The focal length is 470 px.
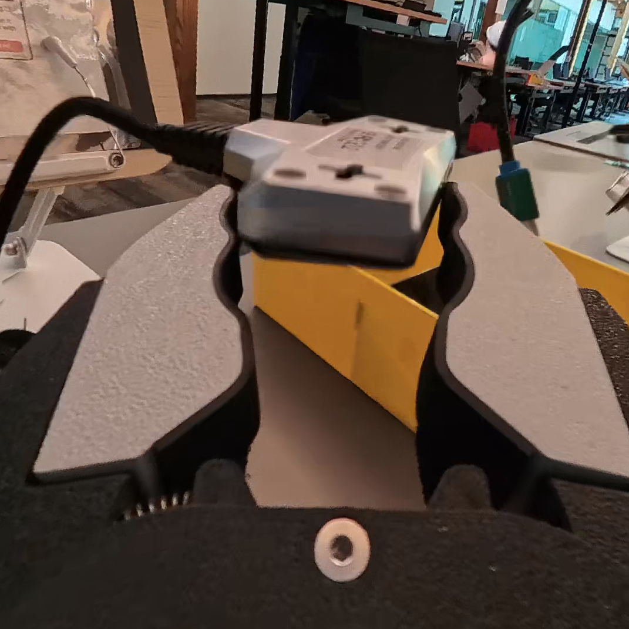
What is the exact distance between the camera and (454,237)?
100 millimetres

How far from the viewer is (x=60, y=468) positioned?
68 millimetres

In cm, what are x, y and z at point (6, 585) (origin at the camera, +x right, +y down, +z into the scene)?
(-3.2, 2.7, 5.9)

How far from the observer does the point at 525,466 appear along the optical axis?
0.07m

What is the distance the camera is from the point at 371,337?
1.148ft

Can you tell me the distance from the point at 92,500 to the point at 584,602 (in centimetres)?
5.5

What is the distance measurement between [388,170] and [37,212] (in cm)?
40.4

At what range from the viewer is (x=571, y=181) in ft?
3.99

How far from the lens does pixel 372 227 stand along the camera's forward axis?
0.10m

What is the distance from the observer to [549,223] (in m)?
0.89

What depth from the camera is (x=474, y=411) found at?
70 mm

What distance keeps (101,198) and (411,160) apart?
263.5 cm

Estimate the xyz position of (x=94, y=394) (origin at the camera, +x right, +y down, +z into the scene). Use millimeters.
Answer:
(-31, 10, 75)

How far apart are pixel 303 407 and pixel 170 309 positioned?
11.19 inches

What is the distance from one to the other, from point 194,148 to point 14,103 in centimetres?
25.6

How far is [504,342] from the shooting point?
0.260ft

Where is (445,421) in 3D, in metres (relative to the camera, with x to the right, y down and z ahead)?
(0.020, 0.015, 0.075)
